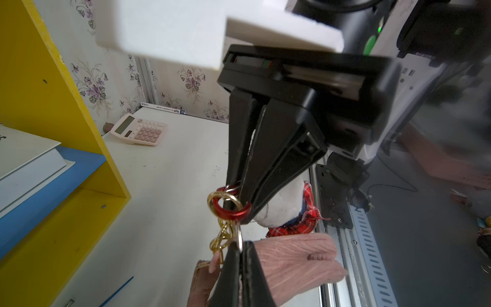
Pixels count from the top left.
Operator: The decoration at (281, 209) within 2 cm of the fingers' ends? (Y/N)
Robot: N
